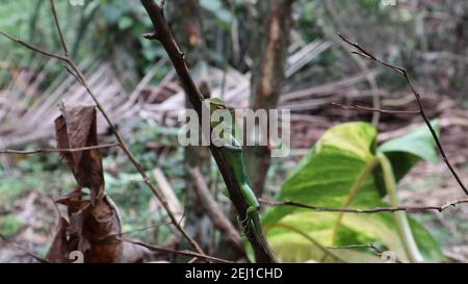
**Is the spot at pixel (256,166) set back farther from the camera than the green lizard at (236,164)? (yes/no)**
yes

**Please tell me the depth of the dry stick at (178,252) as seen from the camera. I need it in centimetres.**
Around 67.0 centimetres.

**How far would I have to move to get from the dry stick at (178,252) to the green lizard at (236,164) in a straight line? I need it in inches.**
roughly 4.6 inches

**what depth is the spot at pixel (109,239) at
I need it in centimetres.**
Looks like 76.1 centimetres.

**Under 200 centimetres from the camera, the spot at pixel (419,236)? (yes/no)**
yes

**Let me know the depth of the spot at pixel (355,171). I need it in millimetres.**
Looks like 1005 millimetres.

